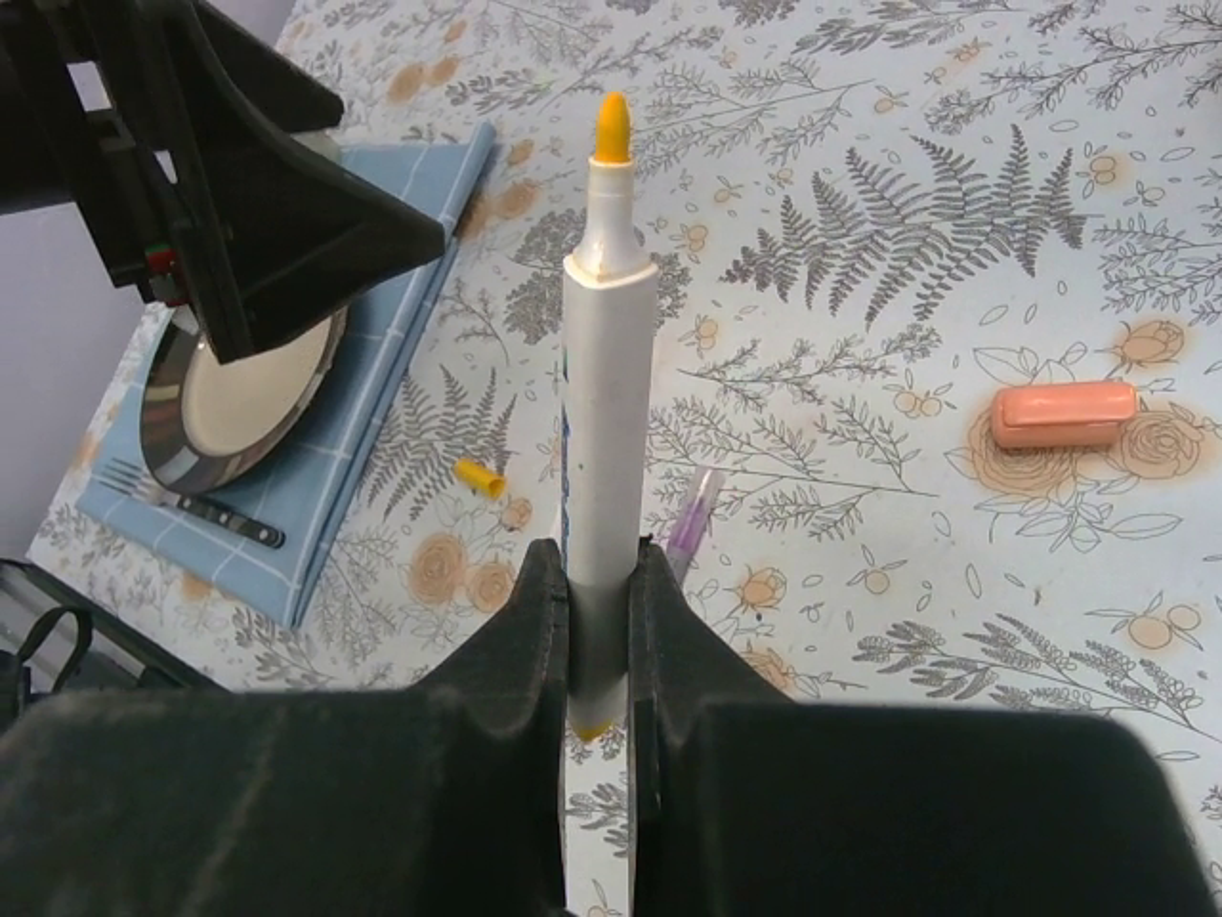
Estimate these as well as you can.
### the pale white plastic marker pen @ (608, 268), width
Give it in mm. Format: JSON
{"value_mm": 12}

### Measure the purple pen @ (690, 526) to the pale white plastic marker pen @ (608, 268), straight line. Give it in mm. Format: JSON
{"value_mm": 248}

